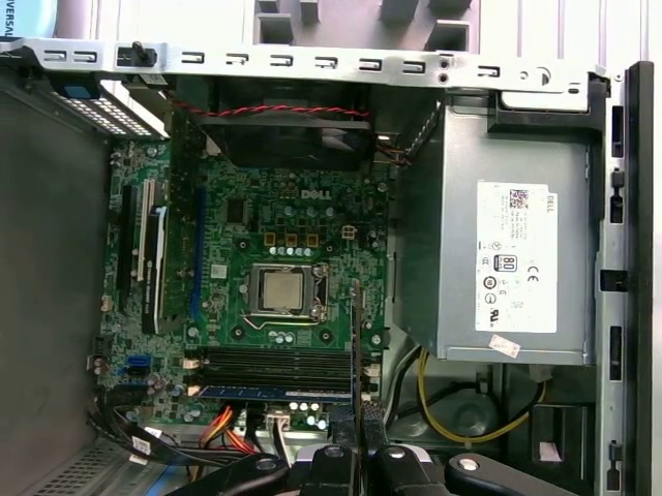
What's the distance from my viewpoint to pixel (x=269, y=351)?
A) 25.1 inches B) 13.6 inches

B)

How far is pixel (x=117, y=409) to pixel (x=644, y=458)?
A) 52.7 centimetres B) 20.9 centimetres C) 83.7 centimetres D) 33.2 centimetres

D)

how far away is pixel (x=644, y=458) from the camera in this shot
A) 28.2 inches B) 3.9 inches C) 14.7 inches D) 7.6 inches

D)

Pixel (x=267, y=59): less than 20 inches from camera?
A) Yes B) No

A)

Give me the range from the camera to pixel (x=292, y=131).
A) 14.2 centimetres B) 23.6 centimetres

B)

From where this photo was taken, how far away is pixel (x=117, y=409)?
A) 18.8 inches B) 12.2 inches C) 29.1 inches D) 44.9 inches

B)

